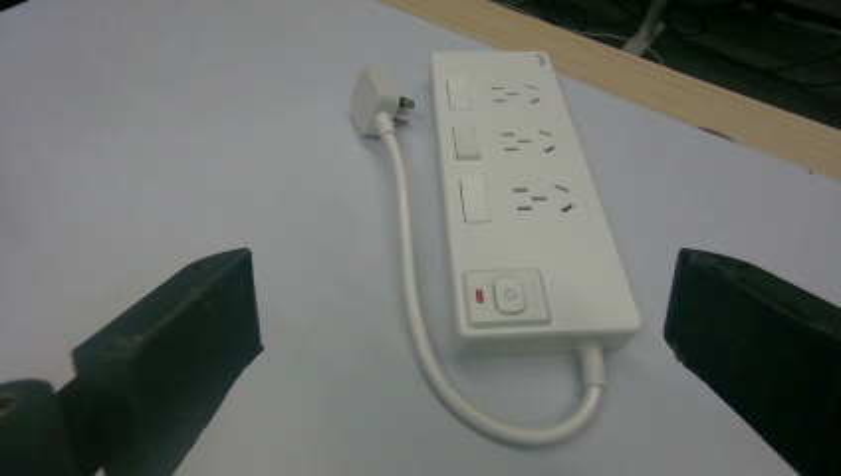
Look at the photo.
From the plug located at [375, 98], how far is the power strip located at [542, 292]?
15.7 cm.
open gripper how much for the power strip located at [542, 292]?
8.4 cm.
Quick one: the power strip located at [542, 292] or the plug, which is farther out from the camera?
The plug.
